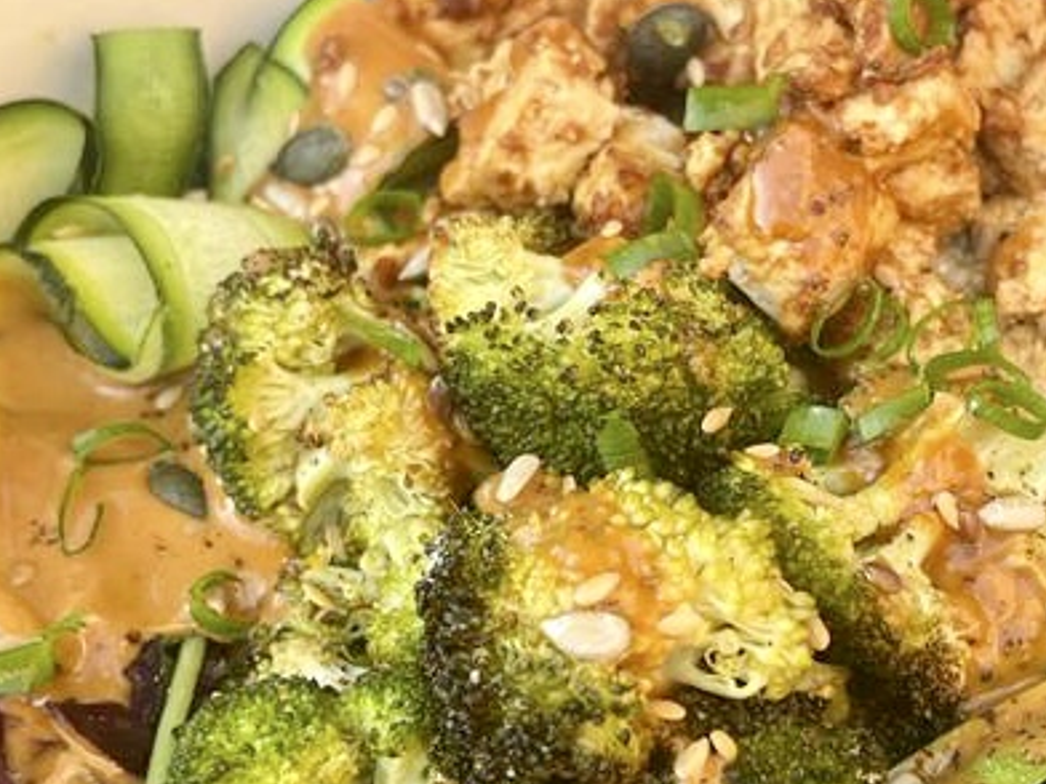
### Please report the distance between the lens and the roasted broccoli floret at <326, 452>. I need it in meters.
It's roughly 0.360 meters from the lens.

